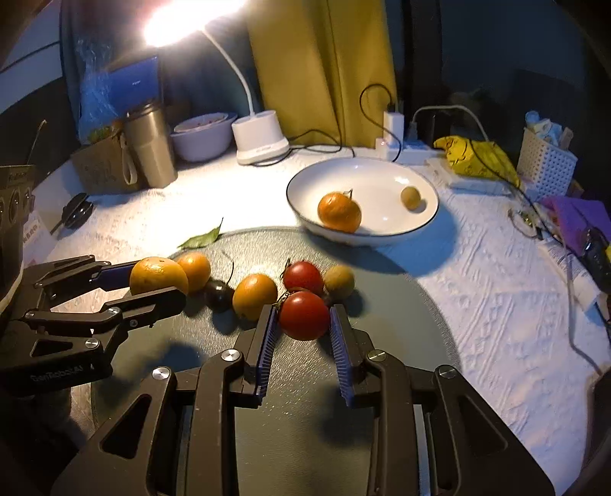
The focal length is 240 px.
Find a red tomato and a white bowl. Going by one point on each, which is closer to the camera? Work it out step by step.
Red tomato: at (304, 314), depth ~ 11.5 cm
White bowl: at (376, 183), depth ~ 30.3 cm
Compare the depths: 11.5 < 30.3
Closer to the camera: red tomato
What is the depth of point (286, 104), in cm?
40.4
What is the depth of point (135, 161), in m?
0.33
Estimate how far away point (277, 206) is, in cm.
29.6
